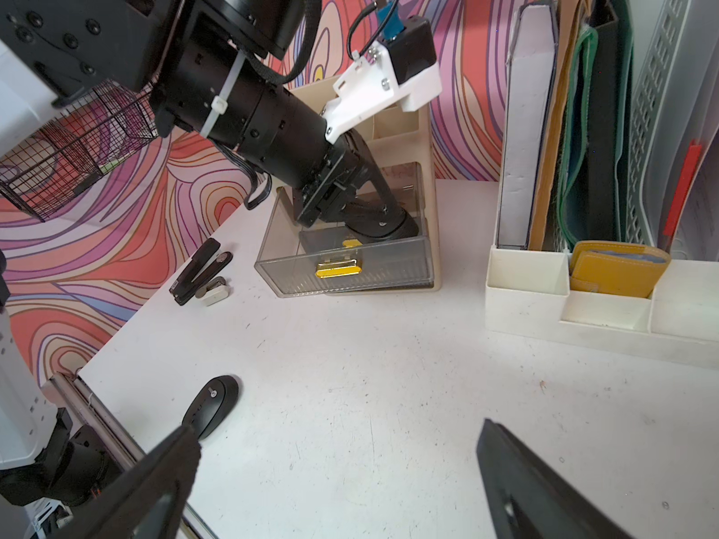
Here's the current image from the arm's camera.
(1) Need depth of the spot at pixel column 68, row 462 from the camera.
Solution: 39.4 cm
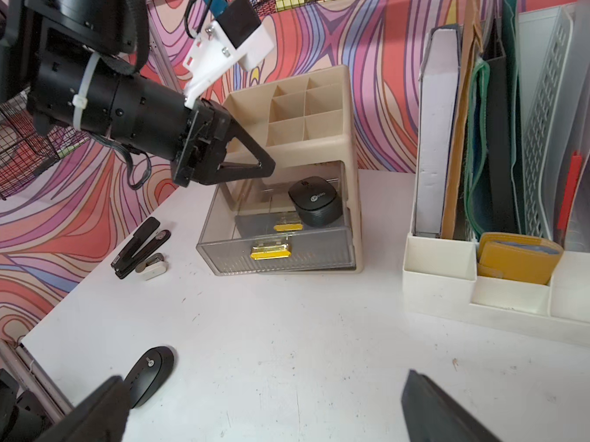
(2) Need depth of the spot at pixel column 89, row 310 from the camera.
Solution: 62.1 cm
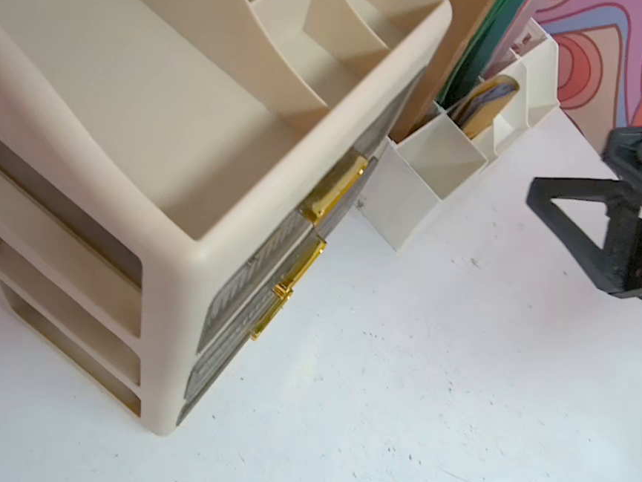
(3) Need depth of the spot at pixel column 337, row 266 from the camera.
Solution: 48.2 cm
